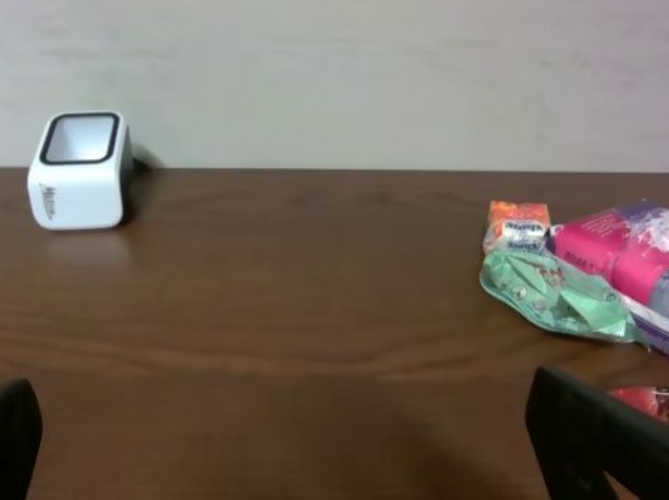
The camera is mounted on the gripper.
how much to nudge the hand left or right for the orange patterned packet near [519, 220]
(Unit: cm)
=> 21.9 cm to the right
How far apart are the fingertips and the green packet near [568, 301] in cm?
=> 30.3 cm
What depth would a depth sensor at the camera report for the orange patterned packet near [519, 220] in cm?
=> 43.5 cm
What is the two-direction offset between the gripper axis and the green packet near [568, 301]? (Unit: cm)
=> 19.7 cm to the right, 10.0 cm down
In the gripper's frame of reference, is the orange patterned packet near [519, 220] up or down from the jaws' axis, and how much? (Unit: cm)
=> 9.2 cm down
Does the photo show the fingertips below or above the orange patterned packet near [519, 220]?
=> below
